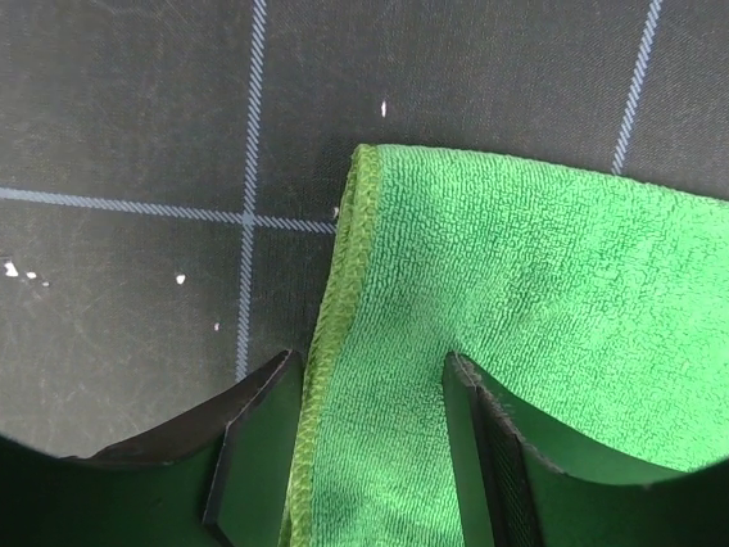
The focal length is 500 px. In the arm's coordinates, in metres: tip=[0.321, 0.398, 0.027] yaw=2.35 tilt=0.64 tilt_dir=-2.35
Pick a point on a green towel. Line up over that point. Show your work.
Green towel: pixel (625, 302)
Going straight down, the gripper lands at: (371, 368)
Offset right in the picture ≈ 0.071 m
Offset up in the picture ≈ 0.023 m
Picture right, in the arm's axes = (cos(yaw), sin(yaw)) = (cos(2.35), sin(2.35)) = (-0.703, 0.711)
Picture up, in the arm's axes = (-sin(yaw), cos(yaw)) = (-0.711, -0.703)
Move = offset right · picture right + offset up · picture up = 0.071 · (-0.703, 0.711) + 0.023 · (-0.711, -0.703) = (-0.066, 0.034) m
Target = tip + move = (0.321, 0.398) + (-0.066, 0.034) = (0.255, 0.432) m
Distance to move = √((-0.066)² + 0.034²) = 0.074 m
Already lined up (within 0.02 m)? 0.074 ≥ 0.02, so no
